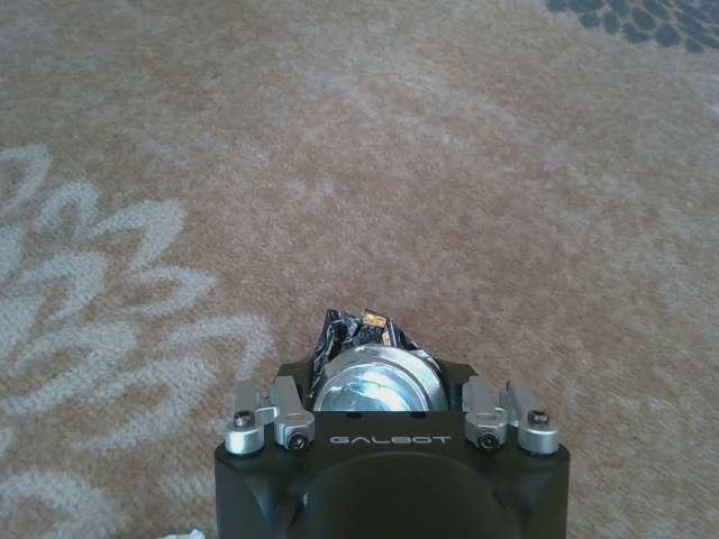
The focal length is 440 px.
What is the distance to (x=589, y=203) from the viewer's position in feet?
1.035

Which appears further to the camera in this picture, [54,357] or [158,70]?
[158,70]

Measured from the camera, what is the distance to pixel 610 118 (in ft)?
1.244

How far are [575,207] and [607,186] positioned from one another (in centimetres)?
4.1

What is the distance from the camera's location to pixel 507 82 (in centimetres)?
39.1

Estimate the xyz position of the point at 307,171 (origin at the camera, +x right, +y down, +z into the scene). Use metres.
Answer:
(-0.032, -0.068, 0.298)

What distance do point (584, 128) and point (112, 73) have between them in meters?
0.378

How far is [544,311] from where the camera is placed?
25.8 centimetres

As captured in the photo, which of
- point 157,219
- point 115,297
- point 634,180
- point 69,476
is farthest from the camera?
point 634,180

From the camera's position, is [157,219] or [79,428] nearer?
[79,428]

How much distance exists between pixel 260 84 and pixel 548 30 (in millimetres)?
316

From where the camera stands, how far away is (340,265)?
26.0 cm

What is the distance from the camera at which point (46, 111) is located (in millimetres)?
297

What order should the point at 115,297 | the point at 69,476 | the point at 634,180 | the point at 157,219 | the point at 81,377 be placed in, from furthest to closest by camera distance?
1. the point at 634,180
2. the point at 157,219
3. the point at 115,297
4. the point at 81,377
5. the point at 69,476

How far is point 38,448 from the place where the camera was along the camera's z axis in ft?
0.614

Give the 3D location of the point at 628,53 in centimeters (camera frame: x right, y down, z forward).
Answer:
(28.3, -22.6, 45.0)

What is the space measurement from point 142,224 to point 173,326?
0.238 ft

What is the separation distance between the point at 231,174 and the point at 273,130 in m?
0.052

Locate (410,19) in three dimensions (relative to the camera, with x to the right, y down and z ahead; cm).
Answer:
(5.6, -25.0, 43.2)

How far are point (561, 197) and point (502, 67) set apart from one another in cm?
16.1

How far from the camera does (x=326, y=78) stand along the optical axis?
1.182ft

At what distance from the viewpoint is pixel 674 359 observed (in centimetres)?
25.0

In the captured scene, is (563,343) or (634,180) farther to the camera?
(634,180)
